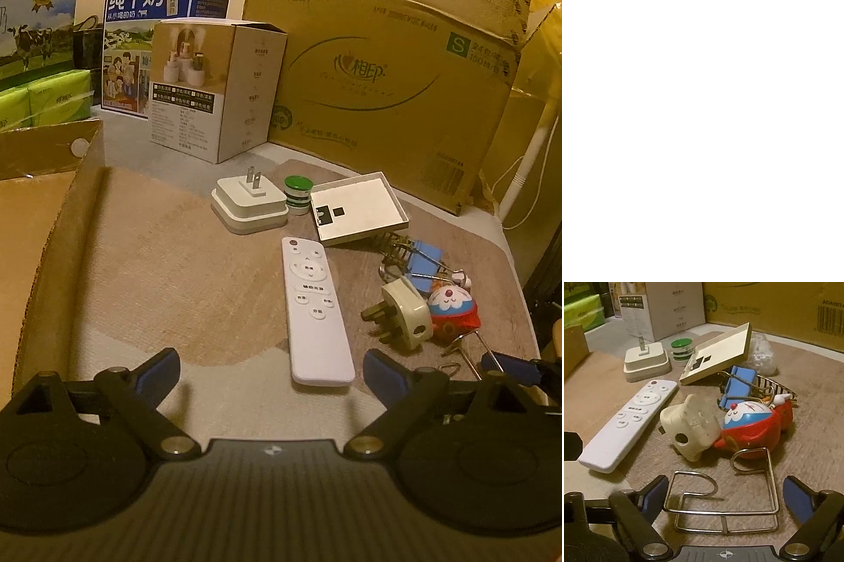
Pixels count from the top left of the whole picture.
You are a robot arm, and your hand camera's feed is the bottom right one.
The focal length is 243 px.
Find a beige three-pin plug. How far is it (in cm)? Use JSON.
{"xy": [691, 424], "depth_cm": 17.5}
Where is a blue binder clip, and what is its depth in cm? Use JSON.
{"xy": [738, 386], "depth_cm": 21.5}
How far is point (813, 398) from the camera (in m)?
0.251
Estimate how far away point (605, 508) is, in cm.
8.1
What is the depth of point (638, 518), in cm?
7.3
